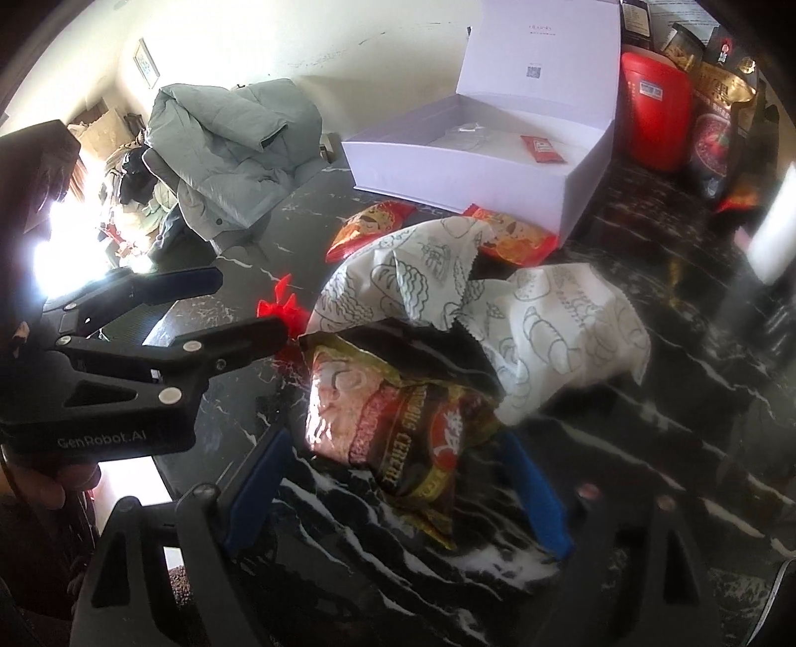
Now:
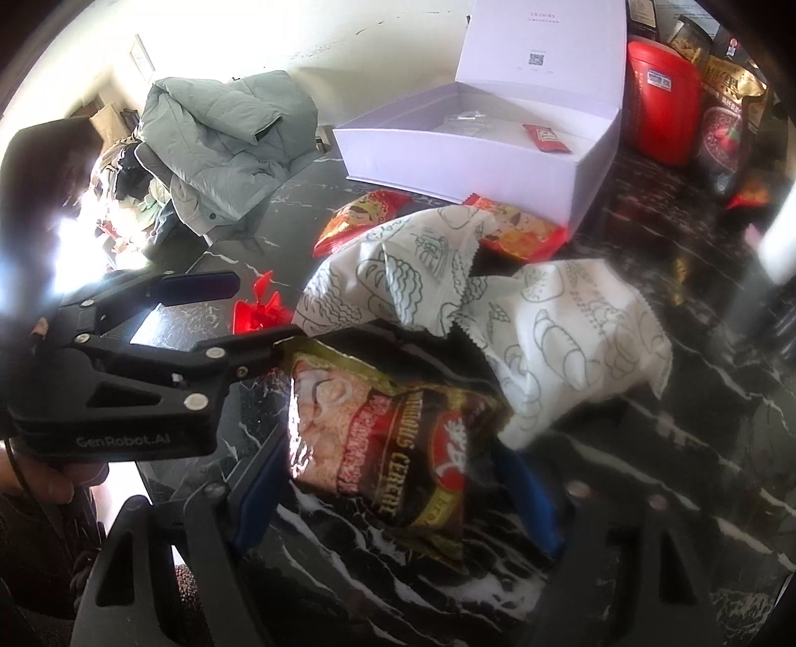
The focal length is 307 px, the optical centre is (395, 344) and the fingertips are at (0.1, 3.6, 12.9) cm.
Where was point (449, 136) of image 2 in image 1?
[450, 151]
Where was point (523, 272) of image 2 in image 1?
[516, 276]
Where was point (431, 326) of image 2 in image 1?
[435, 322]
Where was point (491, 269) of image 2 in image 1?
[488, 273]
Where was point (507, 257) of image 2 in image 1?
[503, 262]
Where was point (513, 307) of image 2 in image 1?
[507, 305]
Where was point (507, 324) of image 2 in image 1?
[501, 320]
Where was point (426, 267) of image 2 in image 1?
[431, 271]
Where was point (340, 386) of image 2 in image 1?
[356, 376]
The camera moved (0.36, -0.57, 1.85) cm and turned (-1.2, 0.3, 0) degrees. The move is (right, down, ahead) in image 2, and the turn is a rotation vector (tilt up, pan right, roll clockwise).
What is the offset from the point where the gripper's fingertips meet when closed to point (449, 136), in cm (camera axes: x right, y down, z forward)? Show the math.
Match in image 1: (450, 151)
Lens distortion: too large to triangulate
Depth ≈ 16.6 cm
Right of the camera ≈ 3.6 cm
Down from the camera ≈ -13.7 cm
Offset = (right, down, depth) − fingertips = (3.6, -13.7, 16.6) − (0.1, 3.6, 12.9) = (3.5, -17.3, 3.7) cm
Between the fingers? no
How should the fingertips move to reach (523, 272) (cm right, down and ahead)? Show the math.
Match in image 1: (516, 276)
Lens distortion: small
With the camera's turn undone = (516, 276) rotated by (1.2, -0.3, 0) degrees = (515, 269)
Disparity in x = 515 − 523 = -8 px, too small to triangulate
Depth ≈ 12.6 cm
Right of the camera ≈ 5.7 cm
Down from the camera ≈ -3.2 cm
Offset = (right, down, depth) − fingertips = (5.7, -3.2, 12.6) − (0.1, 3.6, 12.9) = (5.6, -6.8, -0.3) cm
Between the fingers? no
